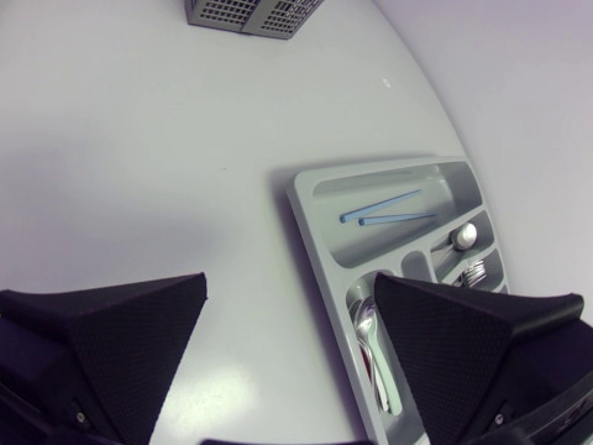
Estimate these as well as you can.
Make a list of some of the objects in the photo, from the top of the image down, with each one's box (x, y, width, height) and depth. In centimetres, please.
1. gray cutlery basket: [185, 0, 139, 40]; 26.7 cm
2. gray cutlery tray: [288, 157, 220, 288]; 24.9 cm
3. metal spoon: [432, 222, 45, 43]; 36.9 cm
4. metal spoon: [352, 298, 51, 117]; 21.9 cm

